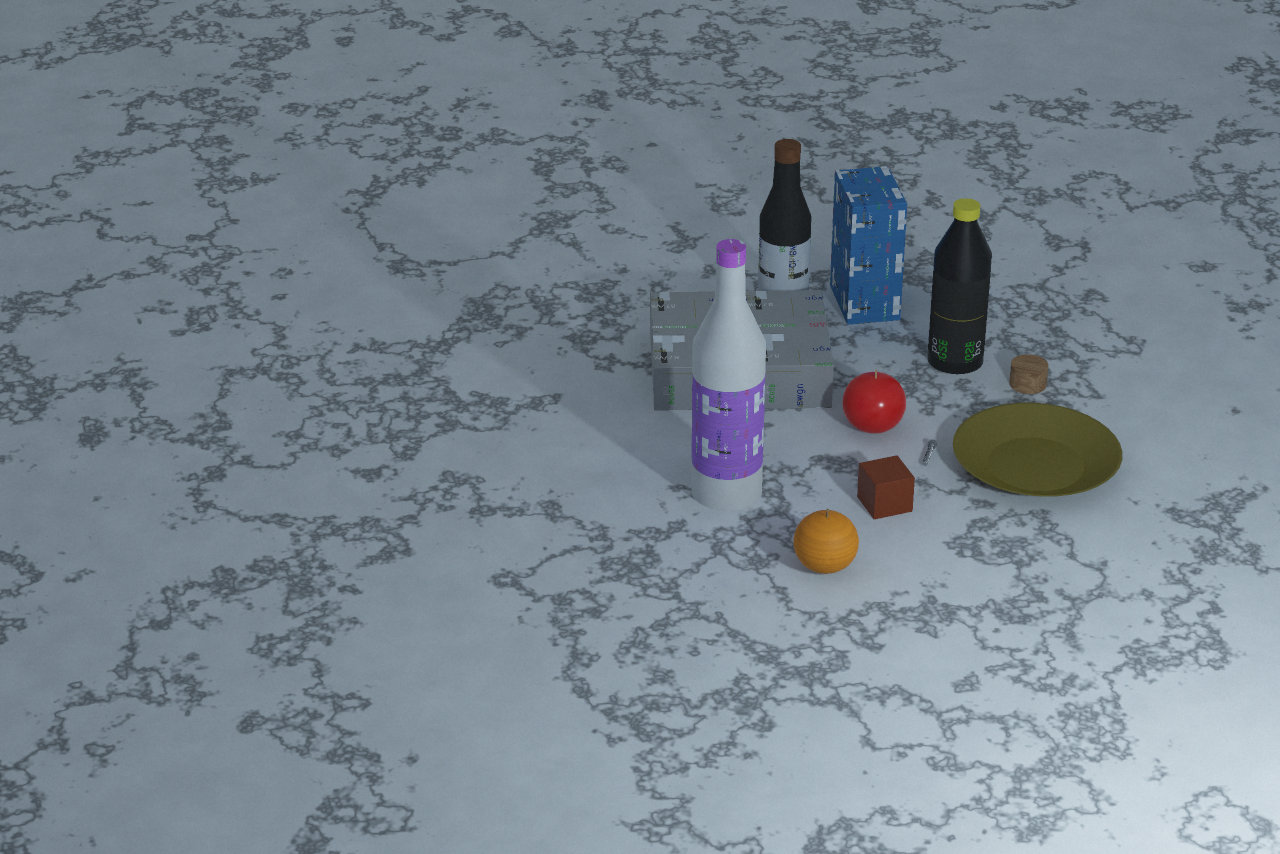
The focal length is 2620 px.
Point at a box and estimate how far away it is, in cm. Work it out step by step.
Pixel: (868, 245)
Edge pixels: (865, 322), (871, 168)
Span in pixels = √((871 - 865)² + (322 - 168)²) = 154 px
Actual span ≈ 18.1 cm
Depth = focal length · actual span / span in pixels = 2620 · 18.1 / 154 = 307.9 cm
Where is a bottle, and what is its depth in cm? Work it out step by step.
Pixel: (728, 392)
Edge pixels: (692, 374), (764, 375)
Span in pixels = √((764 - 692)² + (375 - 374)²) = 72 px
Actual span ≈ 7.4 cm
Depth = focal length · actual span / span in pixels = 2620 · 7.4 / 72 = 269.3 cm
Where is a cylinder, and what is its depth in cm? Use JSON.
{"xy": [1028, 374], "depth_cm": 296.3}
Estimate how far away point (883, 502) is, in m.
2.763
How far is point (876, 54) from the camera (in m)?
3.721
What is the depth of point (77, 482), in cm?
283.4
